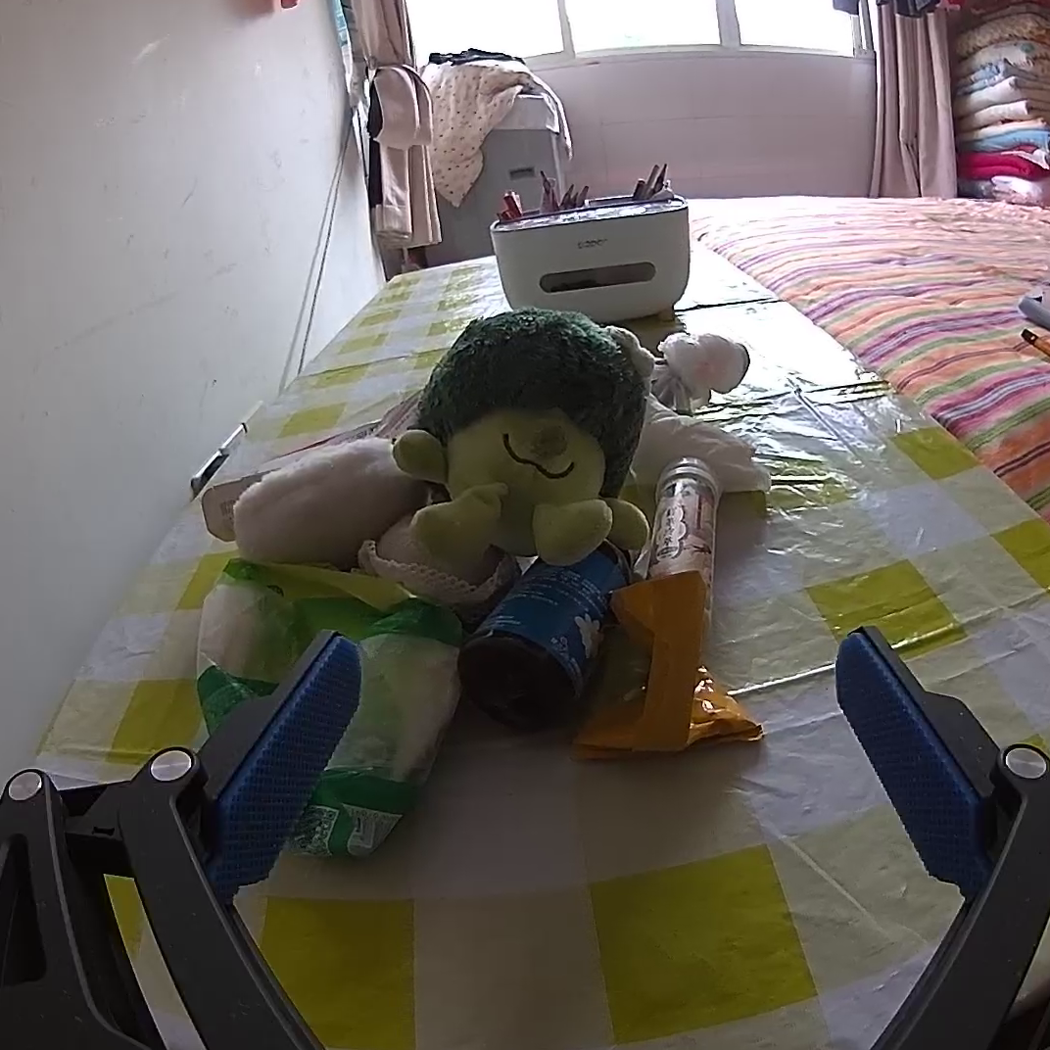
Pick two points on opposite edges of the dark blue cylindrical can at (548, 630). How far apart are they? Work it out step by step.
Actual size ≈ 3.9 cm
Edges: (493, 610), (599, 649)
Size in the image = √((599 − 493)² + (649 − 610)²) = 113 px
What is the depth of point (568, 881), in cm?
15.7
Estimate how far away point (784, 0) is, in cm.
217.2
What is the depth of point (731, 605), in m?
0.257
